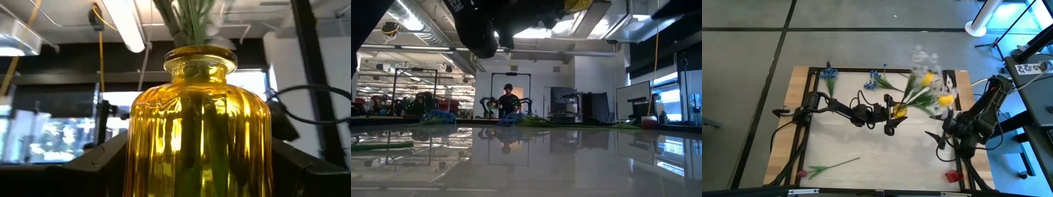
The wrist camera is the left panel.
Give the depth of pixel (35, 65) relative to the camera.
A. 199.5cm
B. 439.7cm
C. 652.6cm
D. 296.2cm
D
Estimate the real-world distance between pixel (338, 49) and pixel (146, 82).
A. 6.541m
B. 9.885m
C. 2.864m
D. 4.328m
C
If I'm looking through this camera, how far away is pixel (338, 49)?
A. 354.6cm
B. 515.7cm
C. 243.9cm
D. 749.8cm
C
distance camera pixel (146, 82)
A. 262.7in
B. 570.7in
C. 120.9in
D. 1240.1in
C
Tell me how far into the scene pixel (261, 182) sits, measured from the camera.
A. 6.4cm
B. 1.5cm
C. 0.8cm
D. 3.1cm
A
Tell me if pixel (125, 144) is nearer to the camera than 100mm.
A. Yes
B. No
A
